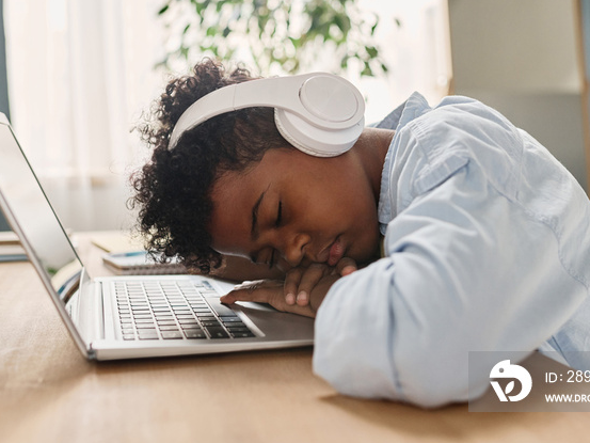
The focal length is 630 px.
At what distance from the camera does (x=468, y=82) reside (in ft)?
8.26

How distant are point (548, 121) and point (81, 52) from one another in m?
1.98

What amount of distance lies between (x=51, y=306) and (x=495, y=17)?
7.28 feet

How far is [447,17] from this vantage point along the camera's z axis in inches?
98.7

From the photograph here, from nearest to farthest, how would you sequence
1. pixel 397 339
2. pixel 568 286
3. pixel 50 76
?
pixel 397 339 < pixel 568 286 < pixel 50 76

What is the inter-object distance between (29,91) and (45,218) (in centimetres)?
209

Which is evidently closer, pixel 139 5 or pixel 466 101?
pixel 466 101

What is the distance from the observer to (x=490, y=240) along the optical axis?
19.9 inches

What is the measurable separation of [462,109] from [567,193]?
0.17 meters

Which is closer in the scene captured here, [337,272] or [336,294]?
[336,294]

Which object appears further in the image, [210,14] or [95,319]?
[210,14]

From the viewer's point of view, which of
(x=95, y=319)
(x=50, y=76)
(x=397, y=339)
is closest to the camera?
(x=397, y=339)

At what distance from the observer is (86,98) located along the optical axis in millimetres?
2715

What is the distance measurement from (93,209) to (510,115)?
5.95 feet

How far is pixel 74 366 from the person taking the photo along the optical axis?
1.89 ft

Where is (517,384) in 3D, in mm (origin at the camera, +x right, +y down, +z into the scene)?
(174, 127, 490)

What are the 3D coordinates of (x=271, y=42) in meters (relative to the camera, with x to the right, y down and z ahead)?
(-0.09, -0.71, 2.50)

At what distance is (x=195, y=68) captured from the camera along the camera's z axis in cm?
101

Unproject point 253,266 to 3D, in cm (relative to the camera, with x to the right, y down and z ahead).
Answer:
(-7, 8, 110)

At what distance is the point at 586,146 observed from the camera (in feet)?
8.65

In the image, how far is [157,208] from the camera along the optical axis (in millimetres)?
945

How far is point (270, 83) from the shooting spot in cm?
80

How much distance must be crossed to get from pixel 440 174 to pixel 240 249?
379mm
